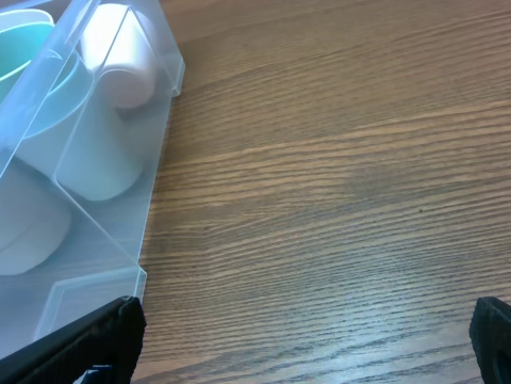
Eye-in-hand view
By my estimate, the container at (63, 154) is 19.1 cm from the camera.
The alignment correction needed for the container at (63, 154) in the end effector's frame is 13.4 cm to the left and 1.0 cm up.
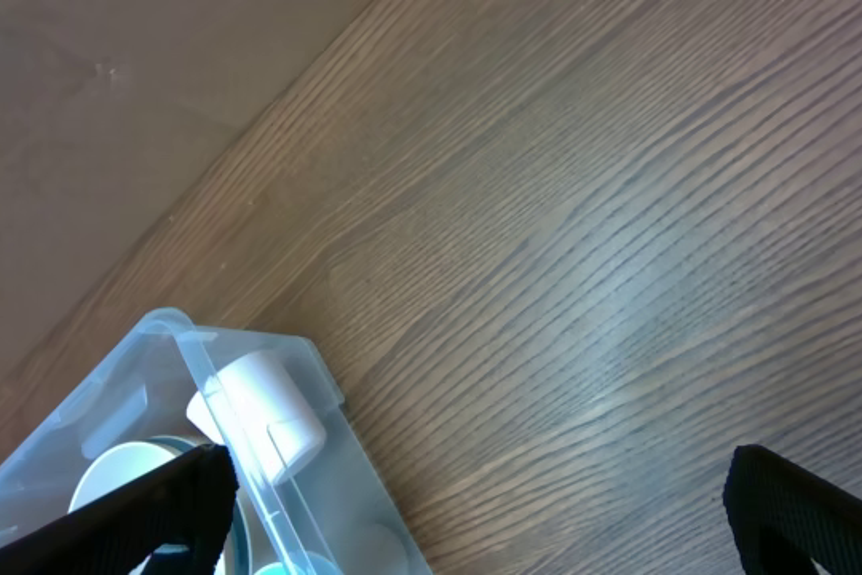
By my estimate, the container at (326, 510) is 36.1 cm from the camera.
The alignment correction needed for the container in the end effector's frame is 10.4 cm to the left and 22.2 cm down.
